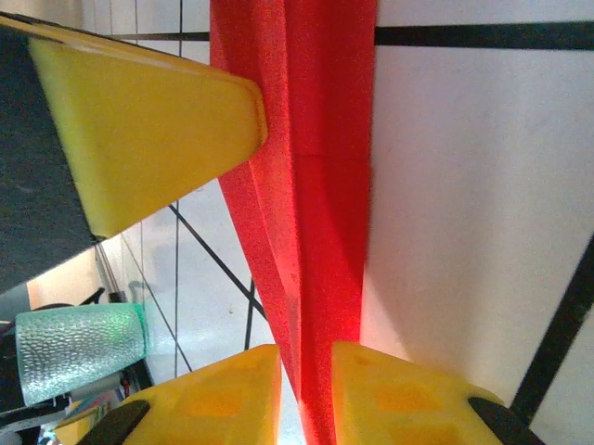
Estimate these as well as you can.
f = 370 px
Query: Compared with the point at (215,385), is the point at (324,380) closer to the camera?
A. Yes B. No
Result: B. No
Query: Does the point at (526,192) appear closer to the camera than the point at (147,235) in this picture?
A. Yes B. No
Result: A. Yes
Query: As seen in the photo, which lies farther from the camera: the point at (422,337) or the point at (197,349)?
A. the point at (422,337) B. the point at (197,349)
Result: B. the point at (197,349)
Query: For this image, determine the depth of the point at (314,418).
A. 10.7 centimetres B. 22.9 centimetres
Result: A. 10.7 centimetres
